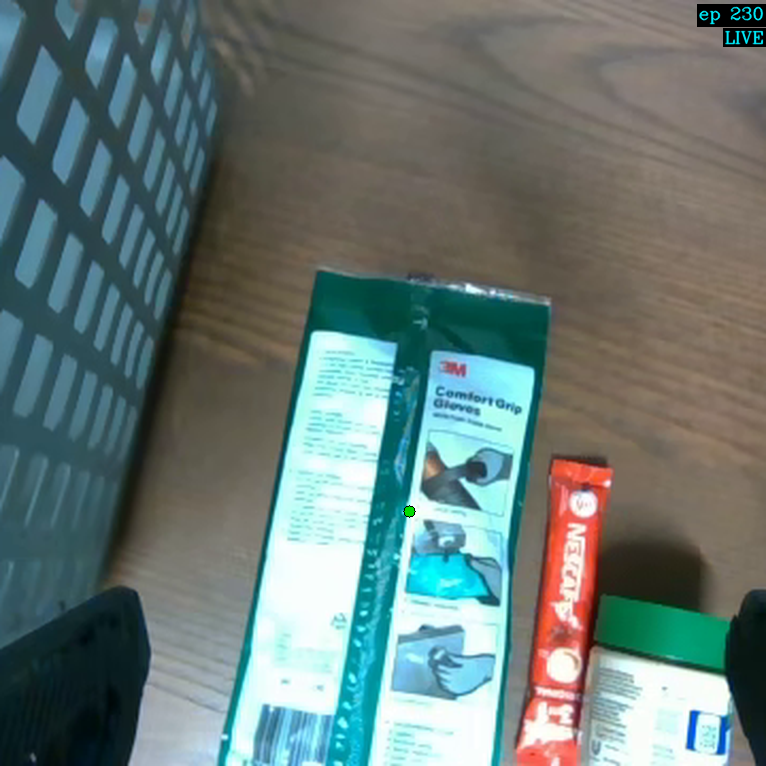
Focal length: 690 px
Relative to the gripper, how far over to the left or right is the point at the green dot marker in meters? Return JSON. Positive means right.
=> {"right_m": -0.012}
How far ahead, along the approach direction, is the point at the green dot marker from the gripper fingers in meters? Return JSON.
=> {"value_m": 0.226}
